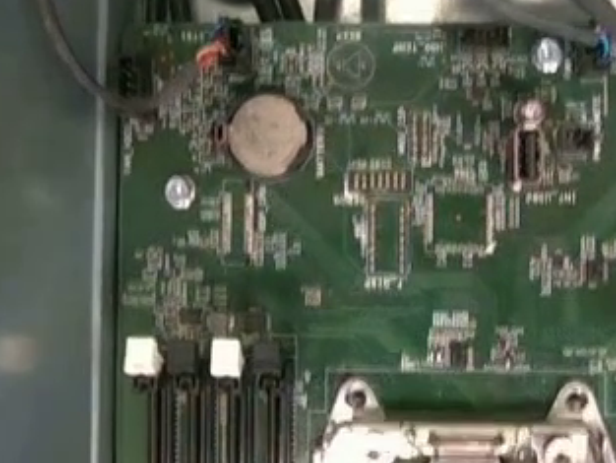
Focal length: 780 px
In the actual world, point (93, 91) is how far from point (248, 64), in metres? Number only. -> 0.041
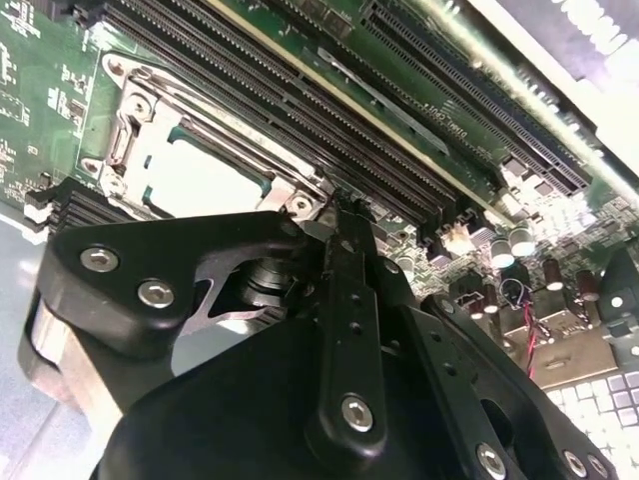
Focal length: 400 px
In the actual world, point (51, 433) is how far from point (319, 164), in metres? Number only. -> 0.164
